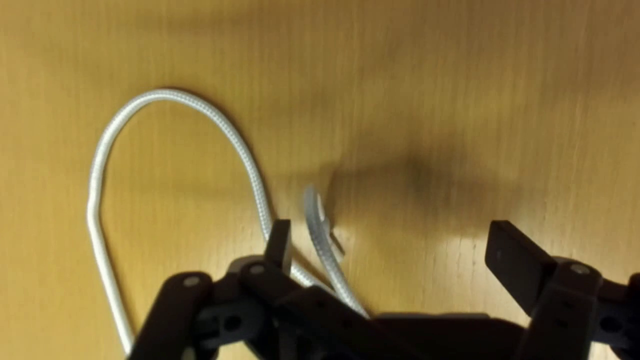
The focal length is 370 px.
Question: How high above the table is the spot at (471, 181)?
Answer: 0.000 m

